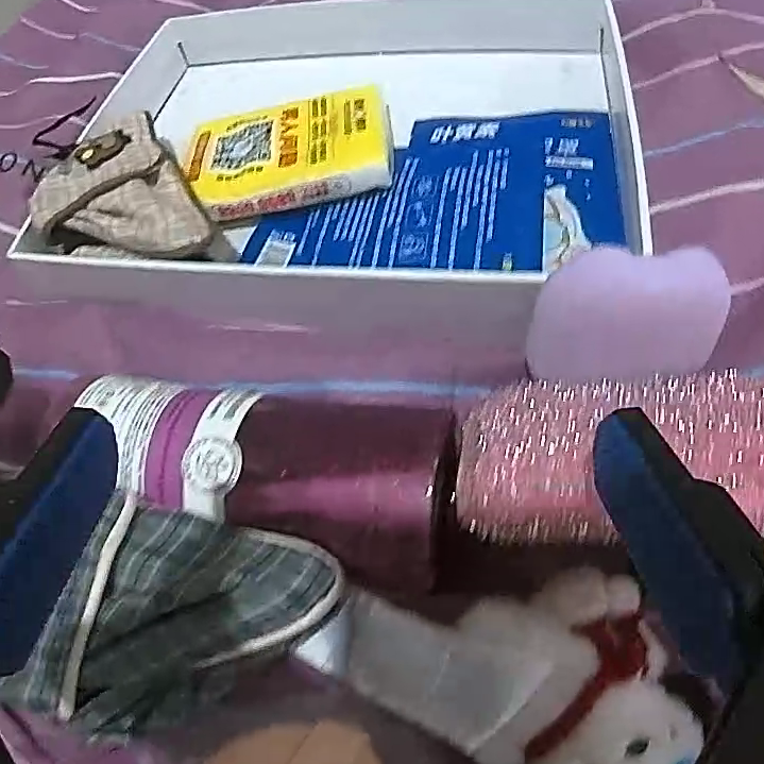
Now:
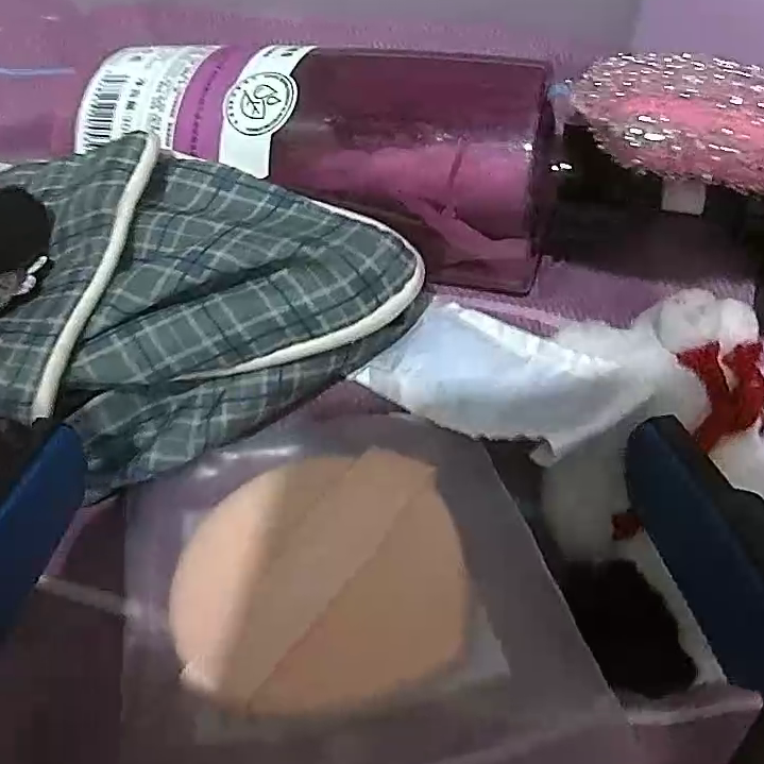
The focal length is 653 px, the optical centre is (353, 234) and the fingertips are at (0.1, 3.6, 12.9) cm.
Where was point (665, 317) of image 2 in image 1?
[559, 602]
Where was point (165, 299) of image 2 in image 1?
[144, 623]
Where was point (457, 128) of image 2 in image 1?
[373, 466]
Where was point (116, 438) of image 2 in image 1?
[122, 715]
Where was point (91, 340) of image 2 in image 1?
[92, 656]
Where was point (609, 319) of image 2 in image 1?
[508, 594]
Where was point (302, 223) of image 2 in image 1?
[244, 553]
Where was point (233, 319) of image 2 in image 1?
[197, 632]
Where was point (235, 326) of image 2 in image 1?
[200, 637]
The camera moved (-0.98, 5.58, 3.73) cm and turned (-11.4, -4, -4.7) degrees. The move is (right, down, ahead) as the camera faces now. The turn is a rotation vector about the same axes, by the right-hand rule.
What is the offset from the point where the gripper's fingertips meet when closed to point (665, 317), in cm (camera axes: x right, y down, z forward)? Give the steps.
Same point in image 1: (559, 602)
Lens distortion: too large to triangulate
Depth ≈ 10.9 cm
Right of the camera ≈ 5.7 cm
Down from the camera ≈ 1.5 cm
From the fingertips = (right, down, depth) - fingertips = (5.7, 1.5, 10.9) - (0.1, 3.6, 12.9) = (5.6, -2.1, -2.0) cm
Between the fingers? no
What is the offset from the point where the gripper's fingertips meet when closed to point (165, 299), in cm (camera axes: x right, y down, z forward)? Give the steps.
Same point in image 1: (144, 623)
Lens distortion: too large to triangulate
Depth ≈ 11.5 cm
Right of the camera = (x - centre x) * depth / focal length = (165 - 353) * 11.5 / 653 = -3.3 cm
Down from the camera = (y - centre y) * depth / focal length = (299 - 234) * 11.5 / 653 = 1.1 cm
From the fingertips = (right, down, depth) - fingertips = (-3.3, 1.1, 11.5) - (0.1, 3.6, 12.9) = (-3.4, -2.5, -1.4) cm
Between the fingers? no
